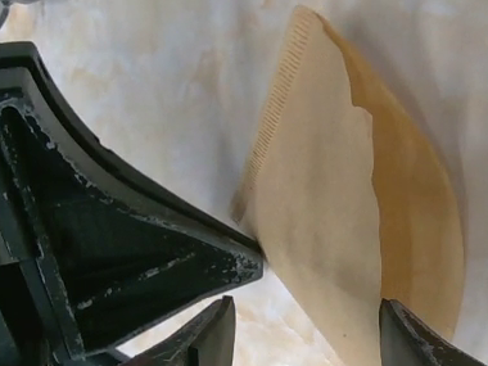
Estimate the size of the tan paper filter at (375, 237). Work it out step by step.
Actual span ≈ 10.5 cm
Edges: (267, 97), (451, 335)
Span in pixels = √((451 − 267)² + (335 − 97)²) = 301 px
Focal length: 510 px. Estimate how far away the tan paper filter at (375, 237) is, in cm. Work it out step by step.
Depth = focal length × actual span ÷ span in pixels = 510 × 10.5 ÷ 301 = 17.8 cm
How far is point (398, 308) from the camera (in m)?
0.13
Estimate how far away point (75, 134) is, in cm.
16.9
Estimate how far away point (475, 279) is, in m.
0.17
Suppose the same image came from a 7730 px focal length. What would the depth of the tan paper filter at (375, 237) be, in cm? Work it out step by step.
Depth = focal length × actual span ÷ span in pixels = 7730 × 10.5 ÷ 301 = 269.7 cm
